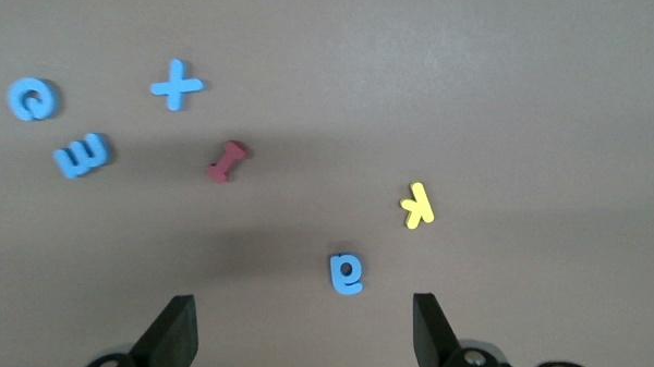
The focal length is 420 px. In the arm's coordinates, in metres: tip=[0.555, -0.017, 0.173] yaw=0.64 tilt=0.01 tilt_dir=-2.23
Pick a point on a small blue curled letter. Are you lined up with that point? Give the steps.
Small blue curled letter: at (86, 155)
Spot straight below the gripper: (317, 203)
Gap right in the picture ≈ -0.174 m
Gap up in the picture ≈ 0.041 m
Picture right, in the arm's axes = (cos(yaw), sin(yaw)) = (cos(0.64), sin(0.64)) = (0.802, 0.597)
Picture up, in the arm's axes = (-sin(yaw), cos(yaw)) = (-0.597, 0.802)
Move = gap right · picture right + gap up · picture up = -0.174 · (0.802, 0.597) + 0.041 · (-0.597, 0.802) = (-0.164, -0.071) m
Goal = tip + move = (0.555, -0.017) + (-0.164, -0.071) = (0.391, -0.088) m
Distance to move = √((-0.164)² + (-0.071)²) = 0.179 m
Lined up (within 0.02 m)? 0.179 ≥ 0.02, so no
